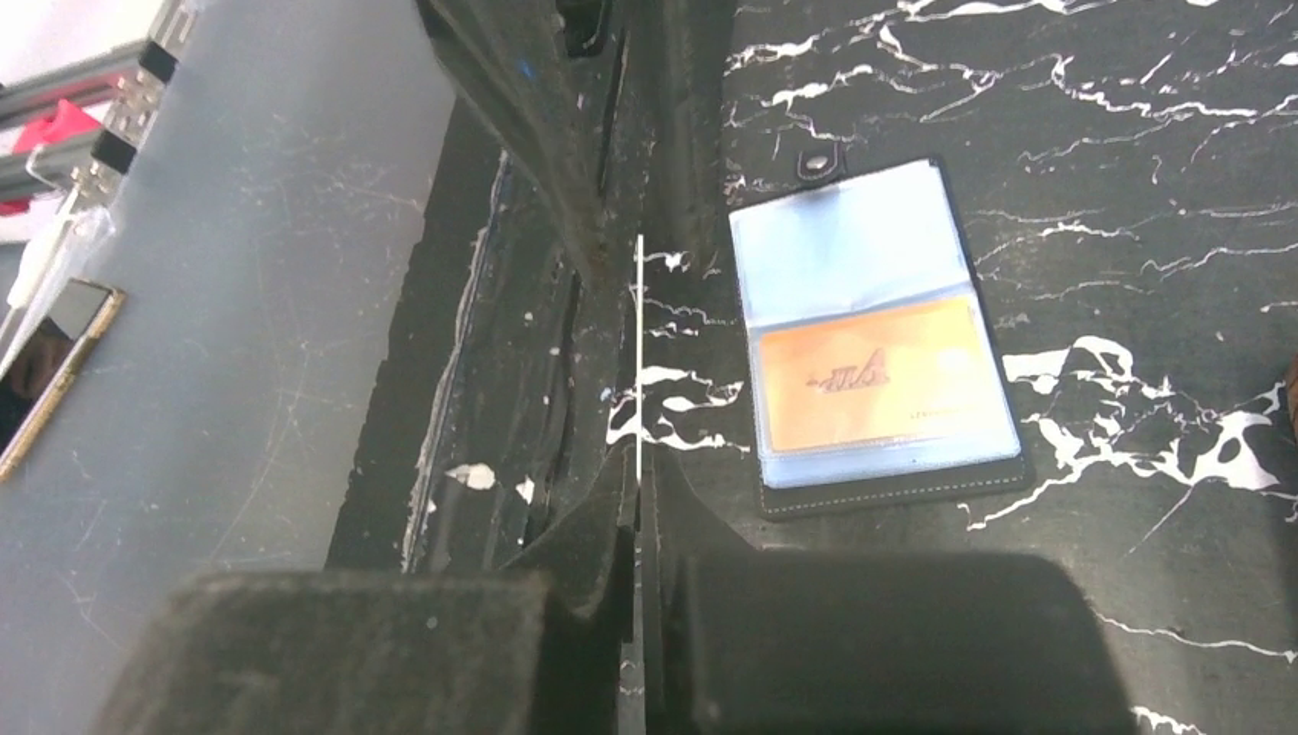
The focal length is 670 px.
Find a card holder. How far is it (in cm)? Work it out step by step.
Pixel: (871, 323)
Opposite edges: (748, 341), (981, 308)
Size in pixels = sqrt((981 - 748)^2 + (341 - 308)^2) = 235 px
Actual size: about 9.6 cm
Depth = focal length * actual size / size in pixels = 670 * 9.6 / 235 = 27.4 cm
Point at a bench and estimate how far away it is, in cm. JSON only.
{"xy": [1162, 184], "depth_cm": 26.6}
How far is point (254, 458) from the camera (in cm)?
40.2
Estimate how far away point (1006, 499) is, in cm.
24.7
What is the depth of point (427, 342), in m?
0.383
